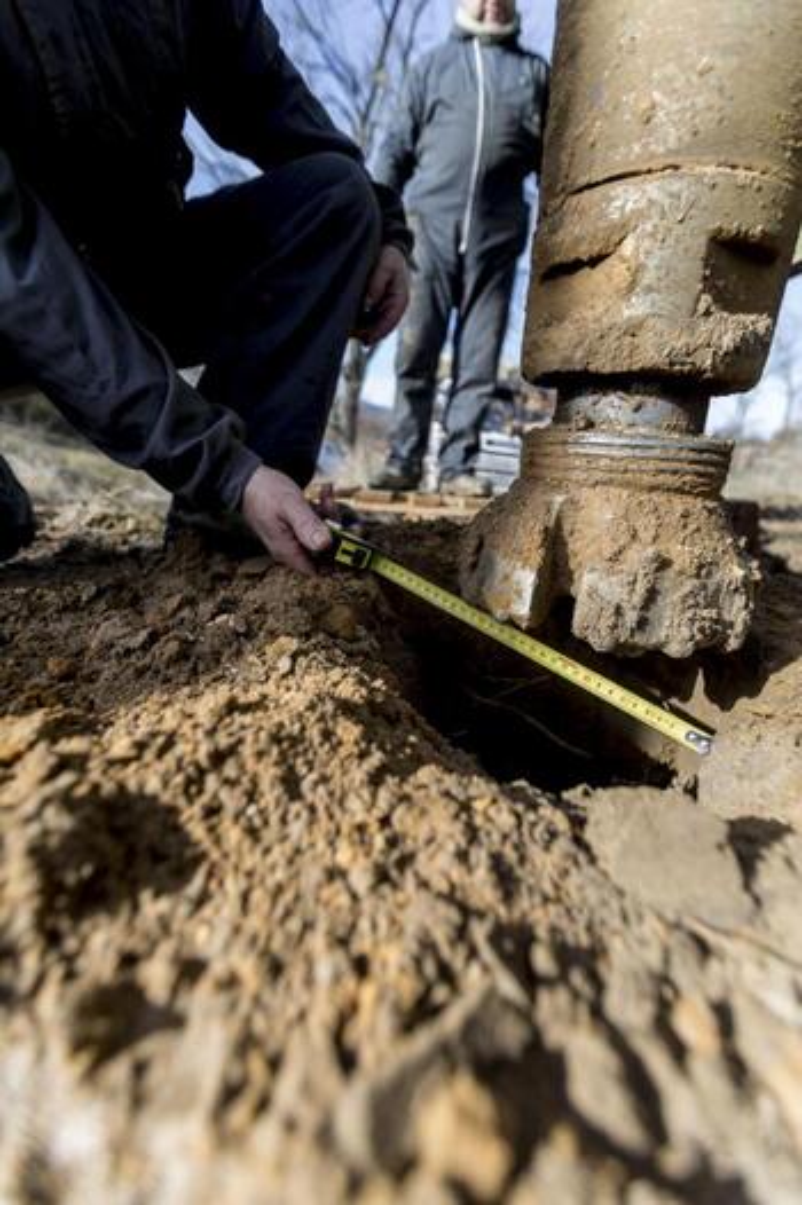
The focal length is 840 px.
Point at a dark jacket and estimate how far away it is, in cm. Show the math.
Location: (468, 138)
Opposite edges: (445, 243), (491, 42)
Size in pixels = √((491 - 445)² + (243 - 42)²) = 206 px
Physical size ≈ 66.0 cm
Depth = focal length × physical size / size in pixels = 840 × 66.0 / 206 = 269.1 cm
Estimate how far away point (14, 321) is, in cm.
105.4
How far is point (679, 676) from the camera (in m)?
1.261
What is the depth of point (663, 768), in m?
1.299
